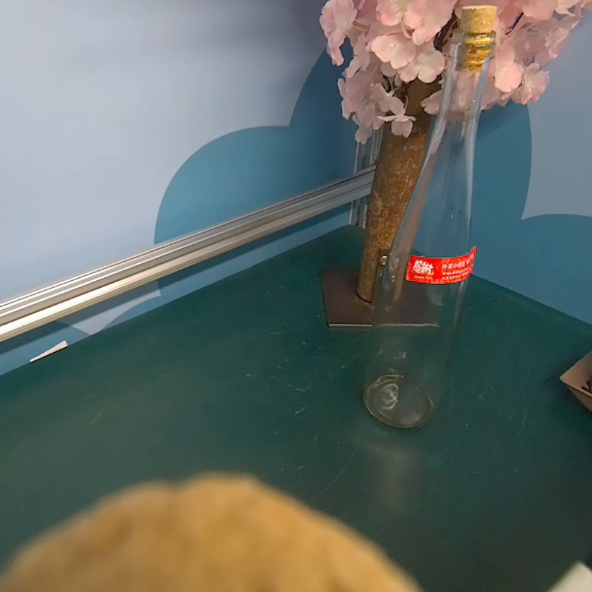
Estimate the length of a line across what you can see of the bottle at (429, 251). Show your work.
Physical size: about 33.9 cm
Edges: (391, 425), (485, 6)
Size in pixels = sqrt((485 - 391)^2 + (425 - 6)^2) = 429 px
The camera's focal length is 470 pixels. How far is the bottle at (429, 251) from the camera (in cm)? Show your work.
Depth = focal length * physical size / size in pixels = 470 * 33.9 / 429 = 37.1 cm
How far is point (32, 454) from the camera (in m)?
0.456
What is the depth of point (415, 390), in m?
0.455
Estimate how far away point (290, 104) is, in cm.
69.2
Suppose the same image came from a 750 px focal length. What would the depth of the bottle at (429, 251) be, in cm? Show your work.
Depth = focal length * physical size / size in pixels = 750 * 33.9 / 429 = 59.3 cm
